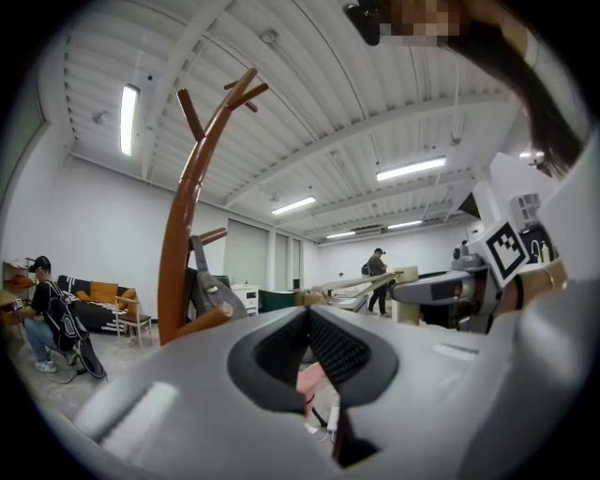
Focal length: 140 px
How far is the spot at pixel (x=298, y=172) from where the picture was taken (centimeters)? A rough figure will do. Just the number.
244
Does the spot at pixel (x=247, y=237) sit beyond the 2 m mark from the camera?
yes
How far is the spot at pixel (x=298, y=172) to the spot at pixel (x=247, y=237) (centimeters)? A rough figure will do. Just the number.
236
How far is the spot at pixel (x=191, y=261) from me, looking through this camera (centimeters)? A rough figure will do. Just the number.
247
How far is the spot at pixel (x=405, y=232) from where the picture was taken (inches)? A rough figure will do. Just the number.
171
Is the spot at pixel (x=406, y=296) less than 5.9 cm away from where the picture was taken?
no
